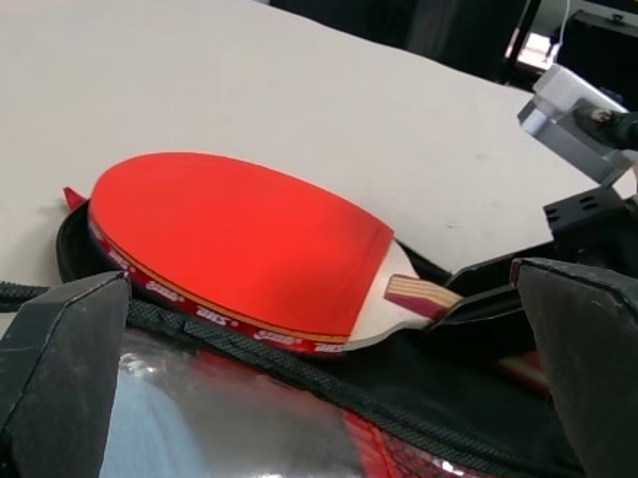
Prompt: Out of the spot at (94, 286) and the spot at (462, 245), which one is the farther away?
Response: Probably the spot at (462, 245).

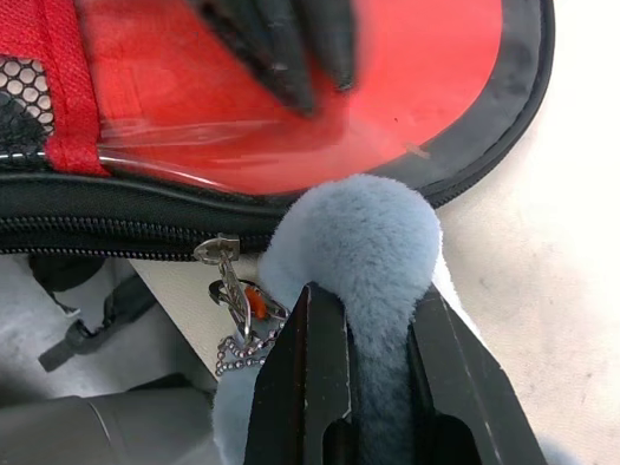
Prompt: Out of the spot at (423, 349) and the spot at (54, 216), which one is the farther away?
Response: Probably the spot at (54, 216).

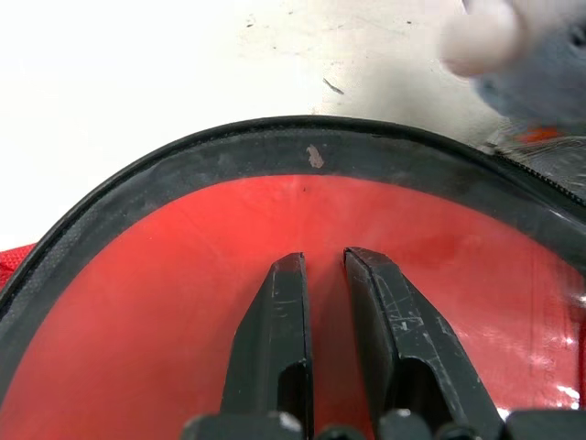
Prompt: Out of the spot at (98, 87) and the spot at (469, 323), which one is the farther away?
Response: Probably the spot at (98, 87).

